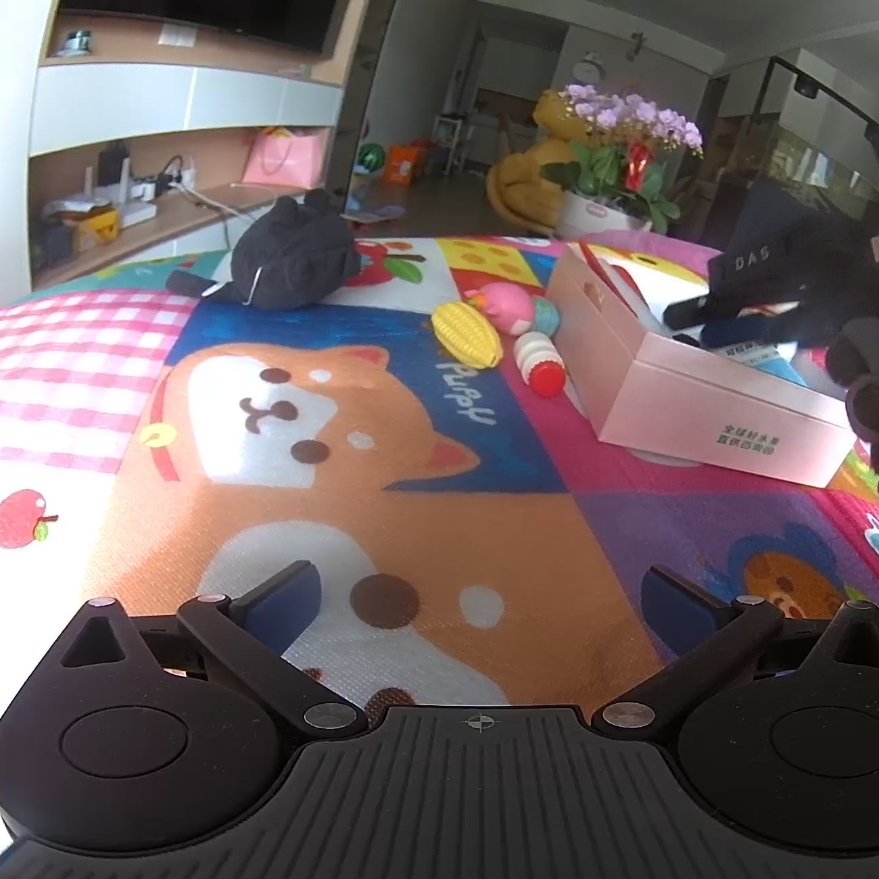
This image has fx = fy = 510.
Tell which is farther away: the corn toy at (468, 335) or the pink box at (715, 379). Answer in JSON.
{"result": "corn toy"}
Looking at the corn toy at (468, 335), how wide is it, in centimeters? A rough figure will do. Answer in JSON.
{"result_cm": 3}
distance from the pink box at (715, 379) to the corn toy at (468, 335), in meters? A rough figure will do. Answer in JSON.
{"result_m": 0.15}
